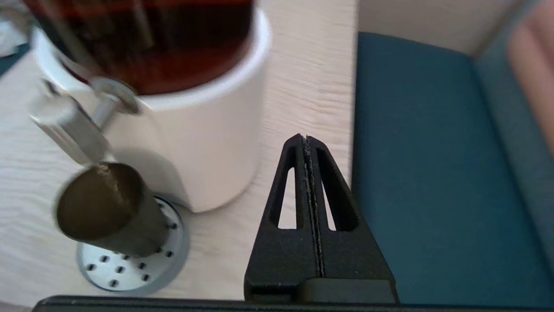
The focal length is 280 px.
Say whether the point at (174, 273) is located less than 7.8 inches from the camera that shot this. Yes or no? No
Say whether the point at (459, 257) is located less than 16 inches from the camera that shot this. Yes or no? No
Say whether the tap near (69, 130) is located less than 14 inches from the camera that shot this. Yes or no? Yes
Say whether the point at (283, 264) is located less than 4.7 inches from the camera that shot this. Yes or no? Yes
